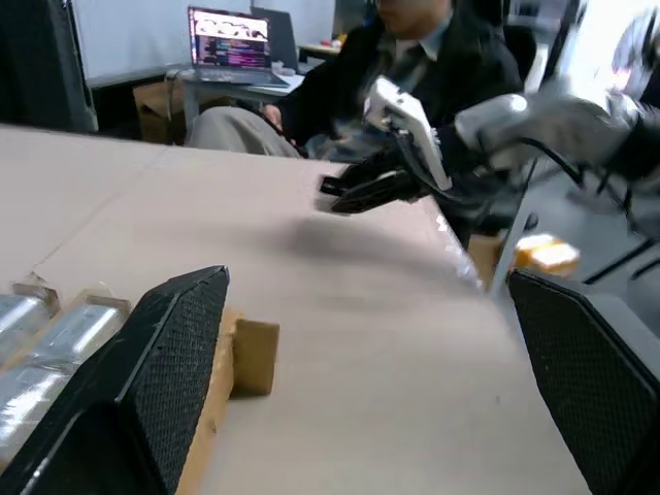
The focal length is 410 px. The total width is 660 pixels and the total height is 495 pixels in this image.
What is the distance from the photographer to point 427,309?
34.1 cm

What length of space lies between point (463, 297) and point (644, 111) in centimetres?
21.5

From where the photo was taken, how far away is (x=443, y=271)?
0.395 m

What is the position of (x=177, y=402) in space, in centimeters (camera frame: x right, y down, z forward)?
(-2.7, 2.7, 7.1)

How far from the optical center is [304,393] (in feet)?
0.815

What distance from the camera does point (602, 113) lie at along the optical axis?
32.0 centimetres

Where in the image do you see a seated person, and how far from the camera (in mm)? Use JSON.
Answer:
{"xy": [414, 72], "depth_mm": 904}

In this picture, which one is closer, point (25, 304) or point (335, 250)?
point (25, 304)

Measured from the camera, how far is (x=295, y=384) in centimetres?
25.4

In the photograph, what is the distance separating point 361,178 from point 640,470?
38.6 cm

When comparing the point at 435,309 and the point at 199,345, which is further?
the point at 435,309

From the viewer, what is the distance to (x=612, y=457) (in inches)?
2.56

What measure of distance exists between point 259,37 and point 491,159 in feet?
4.555

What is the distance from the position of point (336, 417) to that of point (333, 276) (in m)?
0.148

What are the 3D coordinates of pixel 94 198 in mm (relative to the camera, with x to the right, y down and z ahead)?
(-258, -58, 443)

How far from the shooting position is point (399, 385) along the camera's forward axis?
0.866ft

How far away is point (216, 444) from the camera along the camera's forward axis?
0.213 meters

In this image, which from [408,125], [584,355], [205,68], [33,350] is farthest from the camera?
[205,68]
